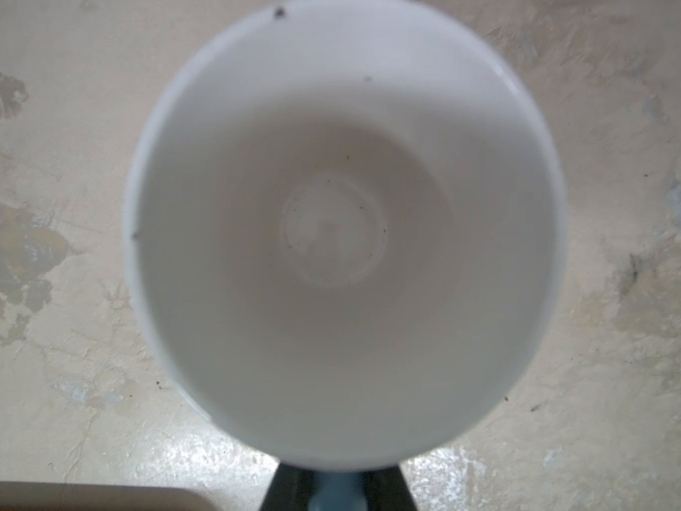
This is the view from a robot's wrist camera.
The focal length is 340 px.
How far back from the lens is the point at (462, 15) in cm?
From where the picture was taken, the point at (462, 15) is about 17.0 centimetres away.

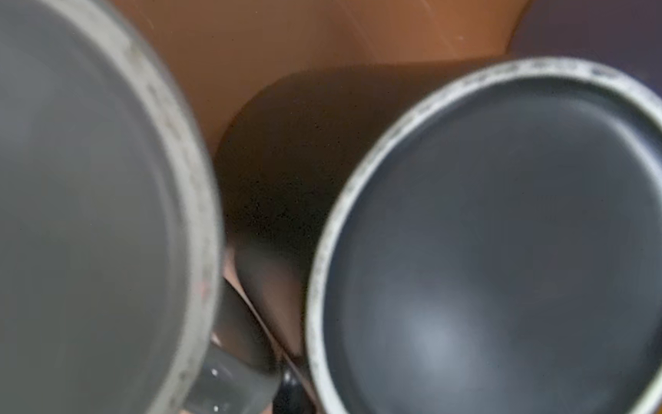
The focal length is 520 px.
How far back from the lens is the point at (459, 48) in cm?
From where the picture was taken, the point at (459, 48) is about 20.2 centimetres away.

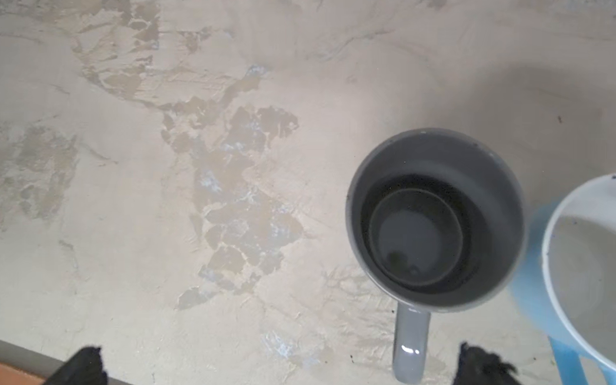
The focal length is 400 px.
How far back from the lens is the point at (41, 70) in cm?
From where the picture was taken, the point at (41, 70) is about 39.0 centimetres away.

